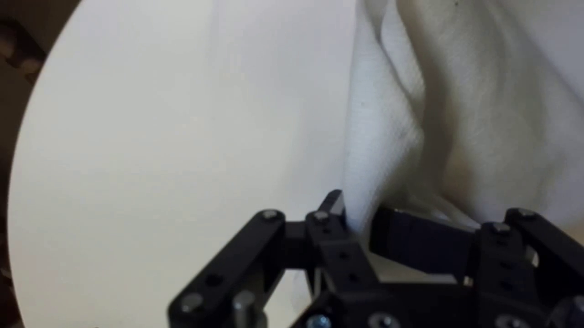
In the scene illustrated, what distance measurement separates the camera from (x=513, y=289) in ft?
0.280

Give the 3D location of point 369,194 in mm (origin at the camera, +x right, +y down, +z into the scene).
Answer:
(30, 12, 134)

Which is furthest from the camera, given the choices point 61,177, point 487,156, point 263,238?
point 61,177

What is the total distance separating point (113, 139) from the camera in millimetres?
238

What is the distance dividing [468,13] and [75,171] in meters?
0.278

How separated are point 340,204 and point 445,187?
68 millimetres

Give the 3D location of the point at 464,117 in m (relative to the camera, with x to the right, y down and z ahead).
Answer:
(0.082, -0.023, 0.161)

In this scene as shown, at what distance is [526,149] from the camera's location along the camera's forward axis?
0.162 m

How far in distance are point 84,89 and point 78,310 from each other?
0.220 metres

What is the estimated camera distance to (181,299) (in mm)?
89

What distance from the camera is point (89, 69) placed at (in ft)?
0.734

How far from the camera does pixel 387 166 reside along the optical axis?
133 mm

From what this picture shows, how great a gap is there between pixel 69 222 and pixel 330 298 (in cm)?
27.5

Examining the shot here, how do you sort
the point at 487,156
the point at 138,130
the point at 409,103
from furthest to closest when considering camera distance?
the point at 138,130, the point at 487,156, the point at 409,103

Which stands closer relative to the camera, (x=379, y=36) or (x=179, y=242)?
(x=379, y=36)

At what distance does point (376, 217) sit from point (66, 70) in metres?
0.227

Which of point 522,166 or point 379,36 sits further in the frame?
point 522,166

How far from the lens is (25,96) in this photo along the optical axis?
1.165m

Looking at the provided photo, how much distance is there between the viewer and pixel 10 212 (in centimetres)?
29.3

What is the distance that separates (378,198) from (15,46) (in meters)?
1.312

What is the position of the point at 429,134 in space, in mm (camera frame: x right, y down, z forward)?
(69, -16, 171)

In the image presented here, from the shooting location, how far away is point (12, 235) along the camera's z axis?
303 millimetres

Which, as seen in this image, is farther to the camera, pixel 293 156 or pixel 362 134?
pixel 293 156
